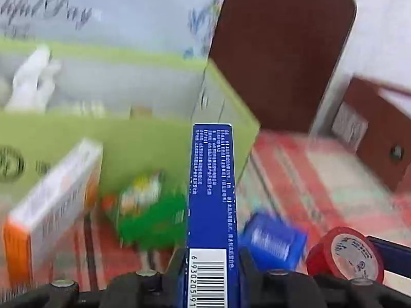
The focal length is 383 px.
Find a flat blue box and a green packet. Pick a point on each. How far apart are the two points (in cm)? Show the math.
Flat blue box: at (211, 227), depth ≈ 13.5 cm
Green packet: at (151, 211), depth ≈ 29.2 cm
Difference in the image plane ≈ 4.9 cm
Depth difference = 29.2 - 13.5 = 15.7 cm
Straight-line distance = √(difference in the image plane² + depth difference²) = √(4.9² + 15.7²) = 16.4 cm
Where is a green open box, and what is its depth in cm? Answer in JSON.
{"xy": [95, 124], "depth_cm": 29.9}
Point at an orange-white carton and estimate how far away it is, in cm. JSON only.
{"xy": [54, 211], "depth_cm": 24.3}
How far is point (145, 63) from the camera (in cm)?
44.5
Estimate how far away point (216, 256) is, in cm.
12.6
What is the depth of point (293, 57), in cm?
52.1
